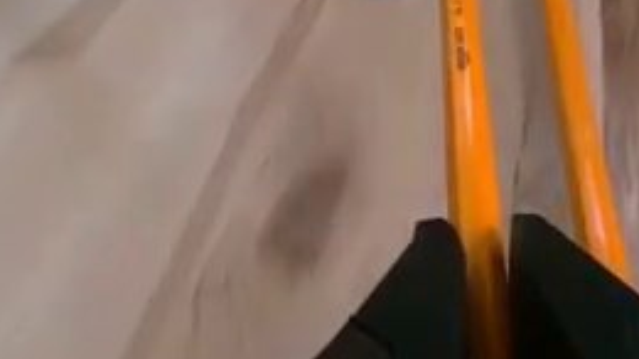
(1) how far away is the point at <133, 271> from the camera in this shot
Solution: approx. 7.3 inches
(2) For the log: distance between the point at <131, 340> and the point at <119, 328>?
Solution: approx. 0.2 inches
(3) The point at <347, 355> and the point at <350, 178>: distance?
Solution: approx. 4.5 inches
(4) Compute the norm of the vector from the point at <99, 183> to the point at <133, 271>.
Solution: approx. 1.7 inches
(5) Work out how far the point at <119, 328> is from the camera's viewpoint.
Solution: approx. 6.8 inches
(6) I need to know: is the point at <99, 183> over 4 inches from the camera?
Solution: yes
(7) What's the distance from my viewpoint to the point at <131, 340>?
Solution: approx. 6.6 inches
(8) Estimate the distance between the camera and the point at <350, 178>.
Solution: approx. 7.2 inches
